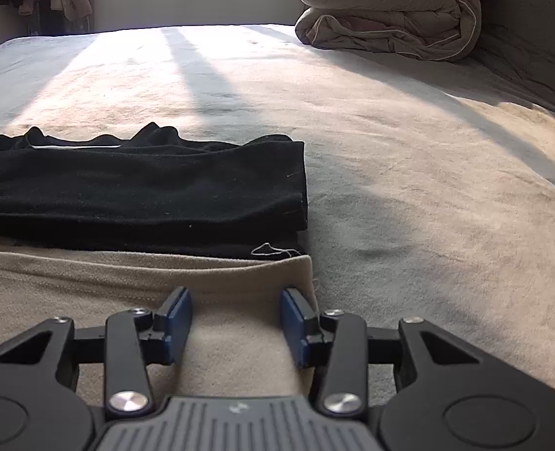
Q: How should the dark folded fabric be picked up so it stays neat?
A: Gently, supporting it from underneath
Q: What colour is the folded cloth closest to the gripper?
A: The folded cloth closest to the gripper is beige.
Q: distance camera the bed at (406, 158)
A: 12.6 inches
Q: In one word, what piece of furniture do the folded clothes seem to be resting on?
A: Bed
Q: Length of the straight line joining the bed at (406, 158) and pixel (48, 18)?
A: 106.6 inches
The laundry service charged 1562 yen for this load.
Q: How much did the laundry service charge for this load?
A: 1562 yen
